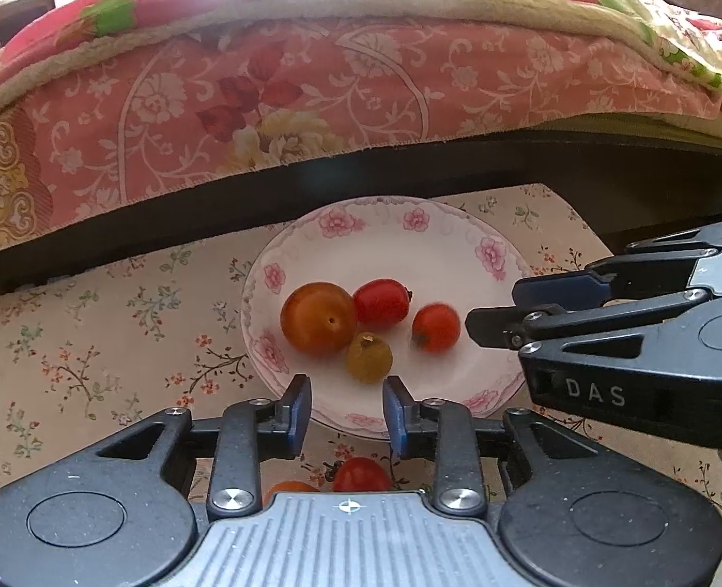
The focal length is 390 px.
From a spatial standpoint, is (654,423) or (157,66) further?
(157,66)

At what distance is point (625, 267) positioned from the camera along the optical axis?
0.140m

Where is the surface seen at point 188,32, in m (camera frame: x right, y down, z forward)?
(-0.125, -0.192, 0.216)

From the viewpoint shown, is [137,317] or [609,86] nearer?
[137,317]

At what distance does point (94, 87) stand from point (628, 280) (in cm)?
35.9

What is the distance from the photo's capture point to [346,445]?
0.644 feet

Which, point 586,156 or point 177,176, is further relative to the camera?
point 586,156

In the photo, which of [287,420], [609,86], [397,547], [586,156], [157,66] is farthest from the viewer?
[586,156]

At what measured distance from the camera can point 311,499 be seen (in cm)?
6.3

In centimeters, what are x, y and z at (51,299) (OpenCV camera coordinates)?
(-26.8, 0.5, 25.6)

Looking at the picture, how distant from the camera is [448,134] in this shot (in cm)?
29.8

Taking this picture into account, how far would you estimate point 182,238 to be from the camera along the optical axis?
0.299 m

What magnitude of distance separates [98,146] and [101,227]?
6.9 cm

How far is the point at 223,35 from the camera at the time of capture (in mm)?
222

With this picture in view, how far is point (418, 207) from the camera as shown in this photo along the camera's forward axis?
278mm

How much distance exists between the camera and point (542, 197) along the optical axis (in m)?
0.332

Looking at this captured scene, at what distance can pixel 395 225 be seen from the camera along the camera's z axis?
11.14 inches

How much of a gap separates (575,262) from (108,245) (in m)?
0.390

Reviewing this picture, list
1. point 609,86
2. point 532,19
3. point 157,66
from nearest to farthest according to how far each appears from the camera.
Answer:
point 157,66, point 532,19, point 609,86

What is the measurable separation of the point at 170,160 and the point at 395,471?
261 millimetres

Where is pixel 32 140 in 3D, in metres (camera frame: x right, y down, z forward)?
(-0.264, -0.124, 0.208)

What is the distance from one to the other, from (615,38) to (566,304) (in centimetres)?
35.3

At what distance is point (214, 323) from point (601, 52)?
1.438ft
